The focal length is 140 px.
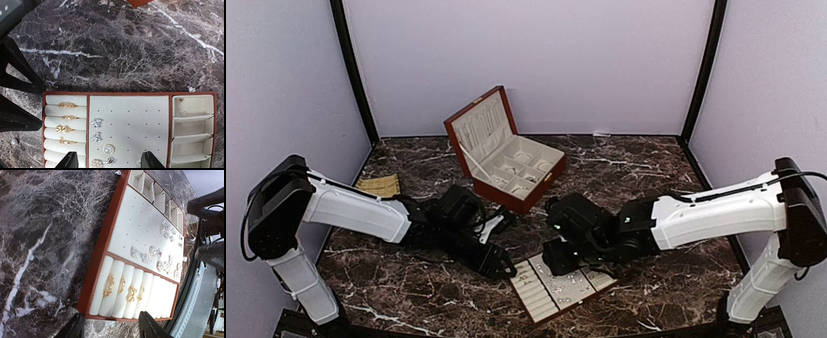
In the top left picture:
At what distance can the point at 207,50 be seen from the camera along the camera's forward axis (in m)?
0.172

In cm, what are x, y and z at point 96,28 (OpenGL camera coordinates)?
(-2.3, 8.1, -19.8)

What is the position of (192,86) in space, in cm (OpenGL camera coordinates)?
(10.5, -0.2, -16.6)

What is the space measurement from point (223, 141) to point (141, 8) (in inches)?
9.10

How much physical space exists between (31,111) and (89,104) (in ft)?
0.333

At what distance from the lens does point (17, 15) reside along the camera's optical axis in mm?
65

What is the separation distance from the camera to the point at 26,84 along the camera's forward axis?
0.519 feet

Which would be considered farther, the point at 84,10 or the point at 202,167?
the point at 84,10

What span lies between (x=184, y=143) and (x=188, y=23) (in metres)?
0.170

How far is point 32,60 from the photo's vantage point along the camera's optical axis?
0.665ft

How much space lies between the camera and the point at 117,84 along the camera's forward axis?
17.9 cm

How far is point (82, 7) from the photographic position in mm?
209

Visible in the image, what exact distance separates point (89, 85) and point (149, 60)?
0.085m

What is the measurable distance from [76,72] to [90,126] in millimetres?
77

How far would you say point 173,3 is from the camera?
192mm

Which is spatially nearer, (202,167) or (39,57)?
(202,167)

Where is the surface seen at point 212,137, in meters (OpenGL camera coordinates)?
(0.120, -0.062, -0.132)

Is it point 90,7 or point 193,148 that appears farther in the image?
point 90,7

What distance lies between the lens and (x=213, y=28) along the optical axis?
176 millimetres

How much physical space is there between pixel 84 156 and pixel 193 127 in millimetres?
135

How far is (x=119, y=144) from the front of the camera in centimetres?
14.3
